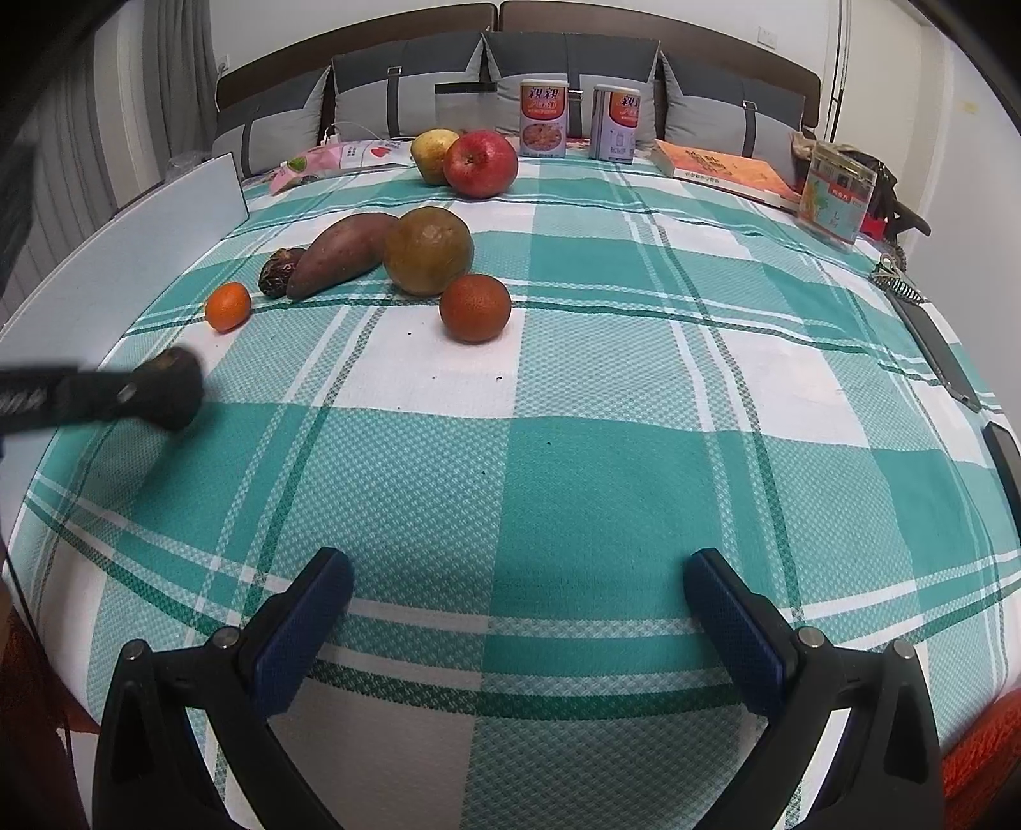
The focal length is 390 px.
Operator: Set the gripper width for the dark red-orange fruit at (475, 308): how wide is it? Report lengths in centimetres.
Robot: That'd be about 3.2 cm.
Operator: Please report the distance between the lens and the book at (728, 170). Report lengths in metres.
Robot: Approximately 0.404 m.
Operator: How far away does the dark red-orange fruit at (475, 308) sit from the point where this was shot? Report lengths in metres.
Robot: I'd estimate 0.159 m.
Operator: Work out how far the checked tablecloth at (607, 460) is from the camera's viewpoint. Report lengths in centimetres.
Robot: It's roughly 13.4 cm from the lens.
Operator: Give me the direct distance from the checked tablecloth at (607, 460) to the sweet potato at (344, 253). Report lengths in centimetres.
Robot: Roughly 18.7 cm in a straight line.
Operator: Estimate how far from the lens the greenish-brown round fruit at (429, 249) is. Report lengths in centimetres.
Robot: About 17.4 cm.
